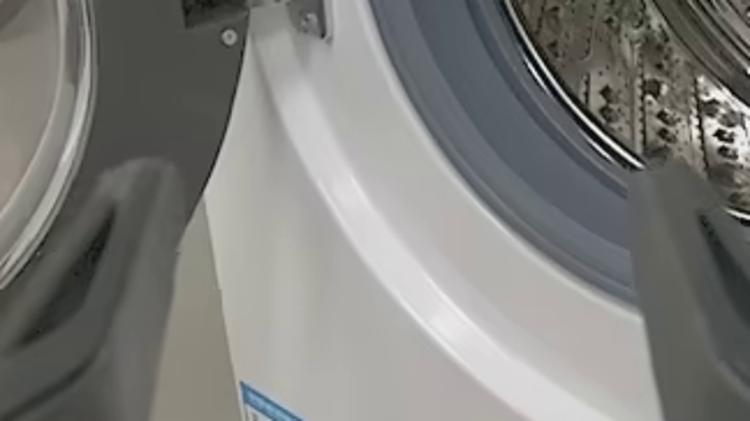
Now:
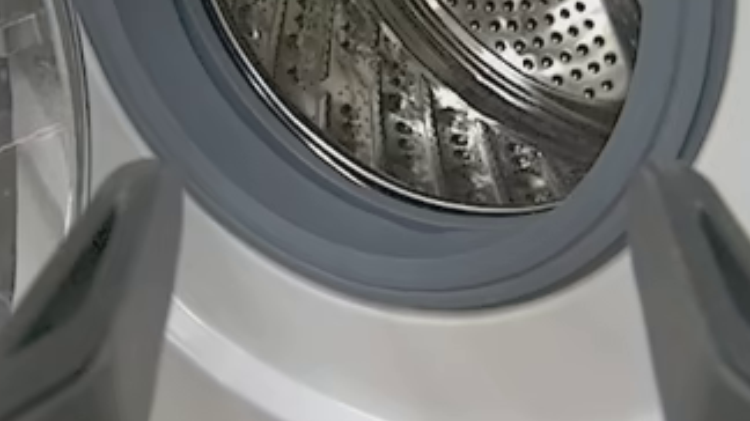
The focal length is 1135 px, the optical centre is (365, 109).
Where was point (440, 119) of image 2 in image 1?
[704, 111]
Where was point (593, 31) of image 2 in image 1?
out of view
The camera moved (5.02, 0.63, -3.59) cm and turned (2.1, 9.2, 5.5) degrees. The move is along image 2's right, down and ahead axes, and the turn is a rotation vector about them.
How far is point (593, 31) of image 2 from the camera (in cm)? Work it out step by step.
Match in image 1: out of view, so can't triangulate
Depth ≈ 80.3 cm
